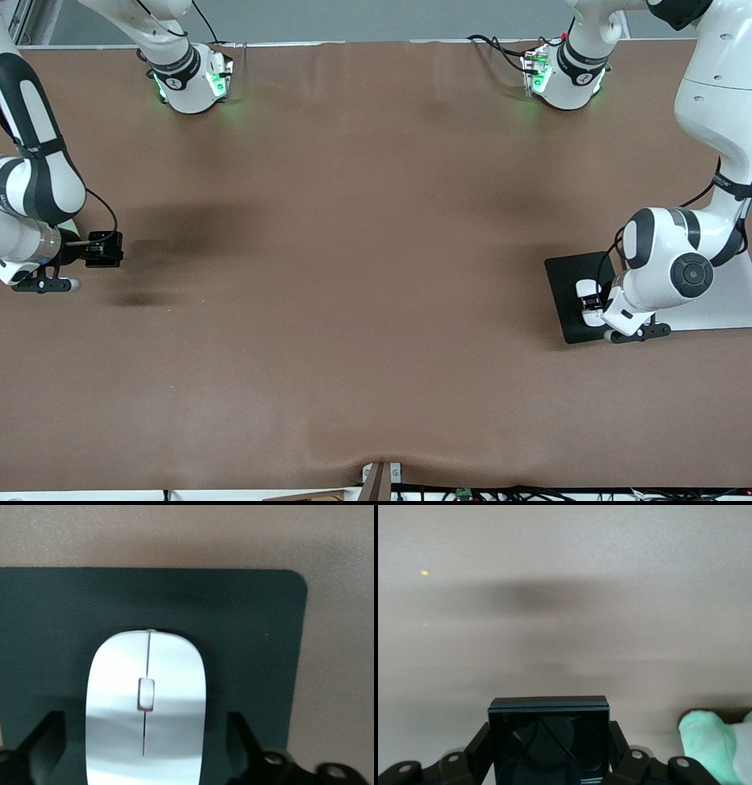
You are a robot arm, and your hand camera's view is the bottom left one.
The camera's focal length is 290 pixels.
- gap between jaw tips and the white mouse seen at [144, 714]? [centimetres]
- Approximately 2.9 centimetres
